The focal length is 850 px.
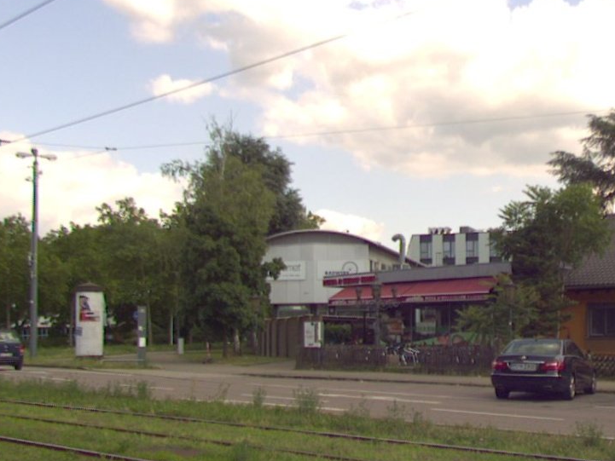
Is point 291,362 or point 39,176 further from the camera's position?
point 39,176

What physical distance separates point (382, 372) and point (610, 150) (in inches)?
1369

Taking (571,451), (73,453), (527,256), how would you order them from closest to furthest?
(571,451) < (73,453) < (527,256)

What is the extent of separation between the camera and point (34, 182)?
1861 inches

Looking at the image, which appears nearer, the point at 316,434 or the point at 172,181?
the point at 316,434

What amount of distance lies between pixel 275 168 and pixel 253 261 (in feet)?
99.2

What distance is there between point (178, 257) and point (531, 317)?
26351 millimetres

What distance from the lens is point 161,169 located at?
5196 cm

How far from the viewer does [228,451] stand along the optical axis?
34.3ft

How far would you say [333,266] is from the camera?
69875 millimetres

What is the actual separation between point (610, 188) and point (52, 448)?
57361 mm

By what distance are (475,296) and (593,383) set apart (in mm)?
11236

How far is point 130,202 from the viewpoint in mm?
75052

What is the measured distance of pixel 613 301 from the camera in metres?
33.4

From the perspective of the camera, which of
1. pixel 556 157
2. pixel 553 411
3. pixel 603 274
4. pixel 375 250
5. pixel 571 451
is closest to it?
pixel 571 451

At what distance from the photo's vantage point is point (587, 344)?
3408 cm

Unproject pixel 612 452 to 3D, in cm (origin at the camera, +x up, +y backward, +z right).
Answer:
(-248, -930, 351)

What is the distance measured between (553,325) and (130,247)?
160 feet

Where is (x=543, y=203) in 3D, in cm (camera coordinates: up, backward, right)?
(112, -3313, 939)

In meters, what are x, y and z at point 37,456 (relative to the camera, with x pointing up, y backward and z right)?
(-2.64, -10.60, -3.18)

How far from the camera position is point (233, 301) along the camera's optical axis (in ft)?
144

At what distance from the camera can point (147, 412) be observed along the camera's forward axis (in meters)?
16.0

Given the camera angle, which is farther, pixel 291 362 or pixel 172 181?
pixel 172 181
